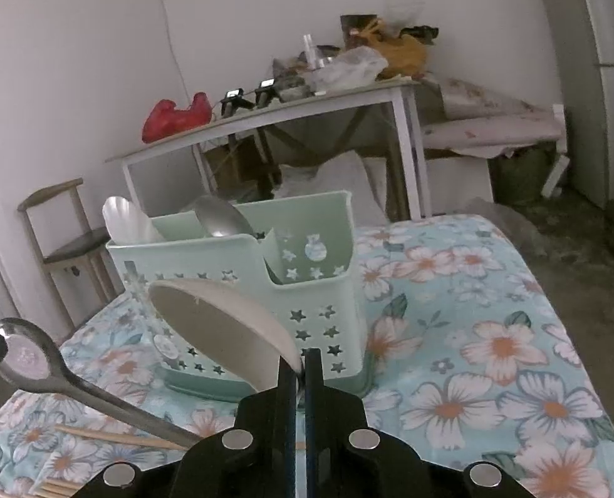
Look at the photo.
I'd like the distance from the camera to the spot at pixel (x=258, y=408). Give it in mm.
91
The spot at pixel (x=433, y=134) is how far from the camera in mm?
1832
Which has the lower depth value, the spot at pixel (x=0, y=112) or the spot at pixel (x=93, y=216)?
spot at pixel (x=0, y=112)
Tell me whether the spot at pixel (x=529, y=331) is closer to the camera than the spot at pixel (x=287, y=368). (Y/N)
N
The spot at pixel (x=272, y=108) is how far from the camera in mm?
1132
